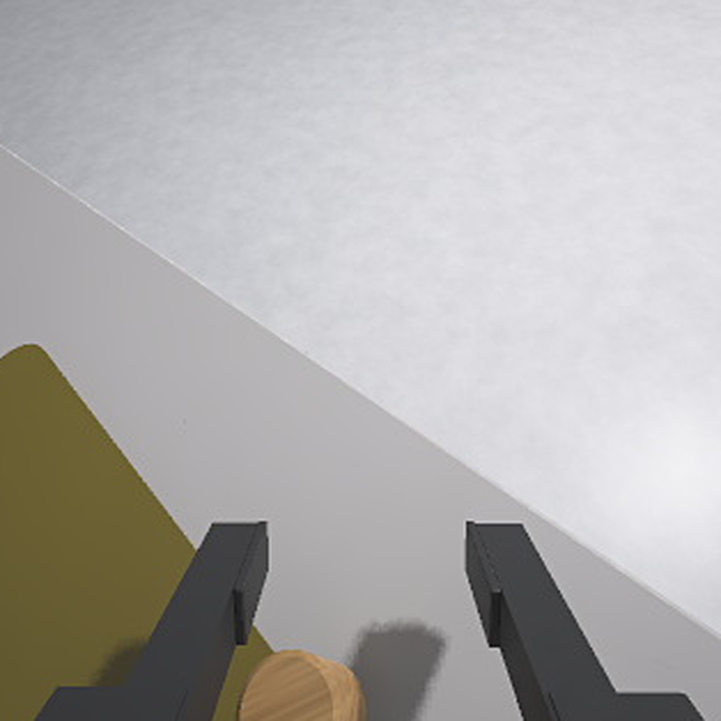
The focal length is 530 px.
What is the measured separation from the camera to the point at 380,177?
120.9 centimetres

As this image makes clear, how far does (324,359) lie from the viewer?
967mm

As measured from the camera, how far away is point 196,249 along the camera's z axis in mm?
1162

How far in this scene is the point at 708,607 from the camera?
70.2cm

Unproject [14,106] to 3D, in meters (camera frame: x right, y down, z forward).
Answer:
(-1.109, -0.819, 1.608)

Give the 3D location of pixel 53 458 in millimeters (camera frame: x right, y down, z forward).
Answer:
(-121, 37, 207)

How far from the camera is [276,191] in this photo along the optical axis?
4.035ft

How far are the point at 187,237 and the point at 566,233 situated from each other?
82.5 centimetres

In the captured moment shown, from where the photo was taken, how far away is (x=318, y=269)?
42.65 inches

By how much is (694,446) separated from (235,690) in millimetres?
838

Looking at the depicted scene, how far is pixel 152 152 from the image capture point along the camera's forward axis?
1379 mm

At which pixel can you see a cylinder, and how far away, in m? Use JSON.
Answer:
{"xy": [299, 706], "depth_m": 0.115}

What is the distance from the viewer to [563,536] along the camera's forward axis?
17.2 centimetres
